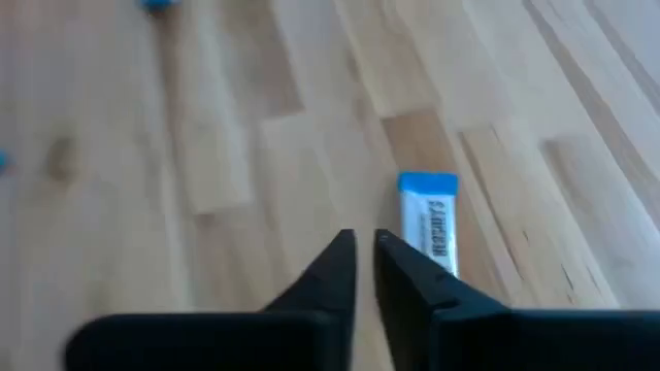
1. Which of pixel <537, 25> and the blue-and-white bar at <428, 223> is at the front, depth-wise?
the blue-and-white bar at <428, 223>
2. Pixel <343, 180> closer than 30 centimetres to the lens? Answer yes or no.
yes
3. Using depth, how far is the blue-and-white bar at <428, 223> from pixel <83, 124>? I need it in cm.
approx. 22.1 centimetres
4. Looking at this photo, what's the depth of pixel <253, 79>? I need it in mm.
approx. 223 millimetres
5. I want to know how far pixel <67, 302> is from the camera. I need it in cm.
approx. 17.7 centimetres
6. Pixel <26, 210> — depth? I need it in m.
approx. 0.193 metres
